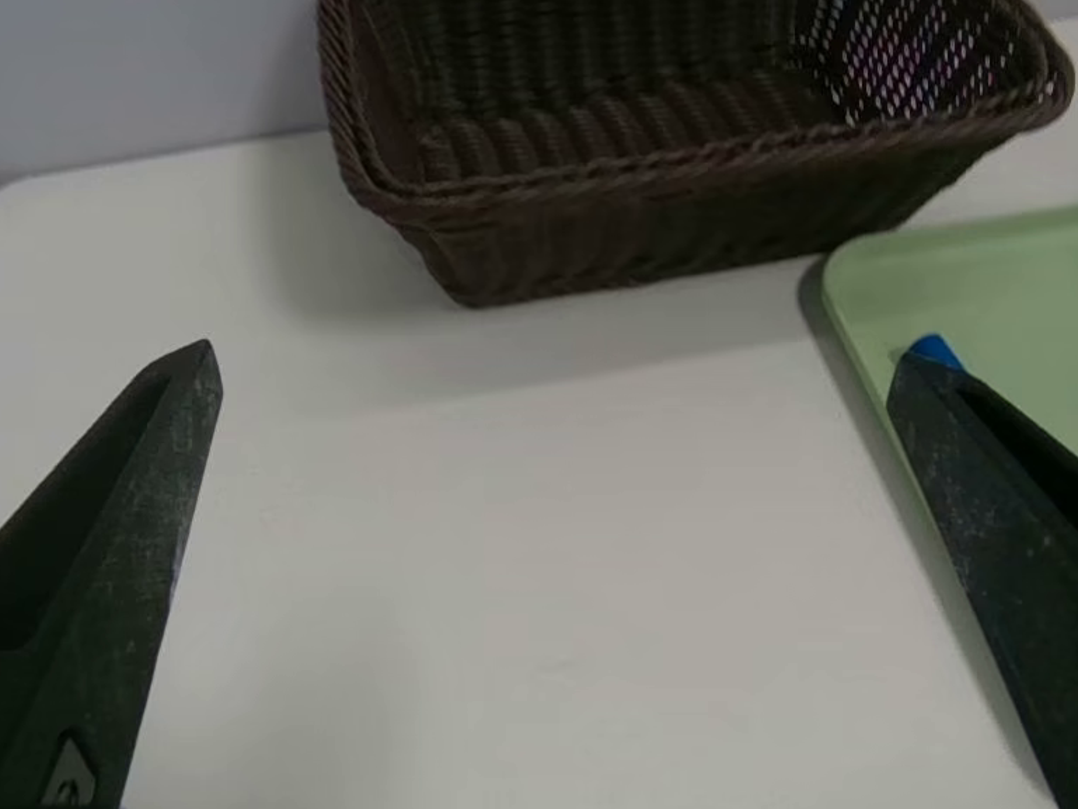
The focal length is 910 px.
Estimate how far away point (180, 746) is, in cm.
32.4
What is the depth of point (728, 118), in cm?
48.9
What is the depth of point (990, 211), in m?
0.450
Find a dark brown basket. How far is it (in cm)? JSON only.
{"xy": [660, 87], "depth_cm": 50.4}
